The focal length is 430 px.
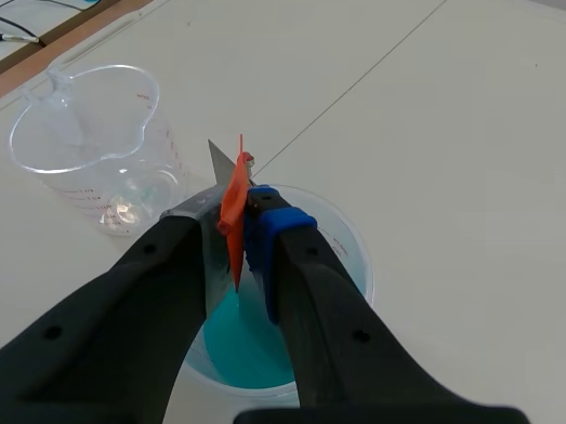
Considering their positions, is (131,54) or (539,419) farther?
(131,54)

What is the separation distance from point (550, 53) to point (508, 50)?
3.3 centimetres

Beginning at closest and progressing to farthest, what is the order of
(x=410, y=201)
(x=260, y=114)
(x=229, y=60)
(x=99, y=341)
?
(x=99, y=341), (x=410, y=201), (x=260, y=114), (x=229, y=60)

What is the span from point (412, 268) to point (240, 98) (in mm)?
205

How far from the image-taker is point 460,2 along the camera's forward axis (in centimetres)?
39.5

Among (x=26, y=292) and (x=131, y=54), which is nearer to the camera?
(x=26, y=292)

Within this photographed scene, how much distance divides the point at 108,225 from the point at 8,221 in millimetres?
97

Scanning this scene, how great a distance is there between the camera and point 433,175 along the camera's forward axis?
0.974ft

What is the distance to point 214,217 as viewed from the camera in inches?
4.41

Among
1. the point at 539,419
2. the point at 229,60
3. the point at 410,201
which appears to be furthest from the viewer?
the point at 229,60

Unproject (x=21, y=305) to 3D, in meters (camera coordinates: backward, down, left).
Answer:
(-0.285, 0.063, 0.176)

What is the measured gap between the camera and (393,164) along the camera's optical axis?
30.6cm

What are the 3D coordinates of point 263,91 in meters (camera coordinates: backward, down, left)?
(-0.366, -0.106, 0.017)

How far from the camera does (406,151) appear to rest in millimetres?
311

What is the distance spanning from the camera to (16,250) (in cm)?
31.0

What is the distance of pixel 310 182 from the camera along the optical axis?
30.8 cm

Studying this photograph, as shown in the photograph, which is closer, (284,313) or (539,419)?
(284,313)

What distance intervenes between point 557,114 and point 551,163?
5.0 centimetres

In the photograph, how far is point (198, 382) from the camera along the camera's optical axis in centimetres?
24.4

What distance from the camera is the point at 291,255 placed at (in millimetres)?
91

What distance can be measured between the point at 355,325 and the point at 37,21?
1065 millimetres

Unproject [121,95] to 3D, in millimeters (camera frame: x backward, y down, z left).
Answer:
(-284, -79, 110)

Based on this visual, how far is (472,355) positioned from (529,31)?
0.292m
